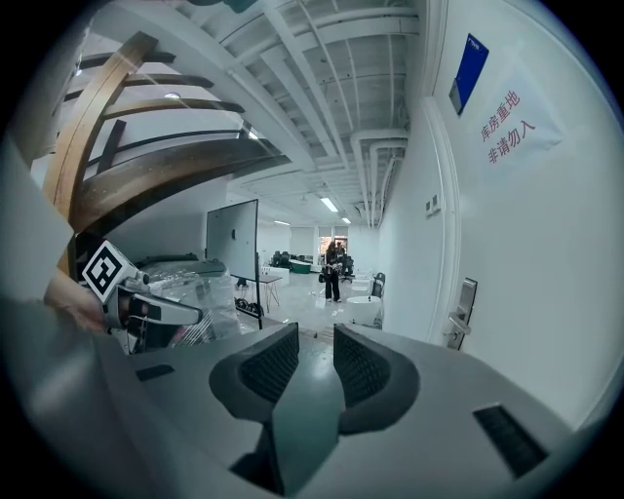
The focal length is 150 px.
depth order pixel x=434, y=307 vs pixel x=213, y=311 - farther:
pixel x=213, y=311
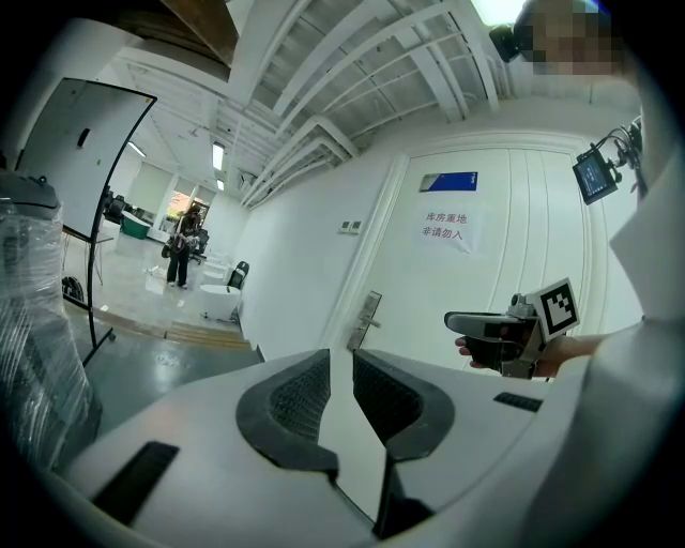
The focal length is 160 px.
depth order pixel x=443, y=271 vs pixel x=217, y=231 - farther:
pixel x=217, y=231
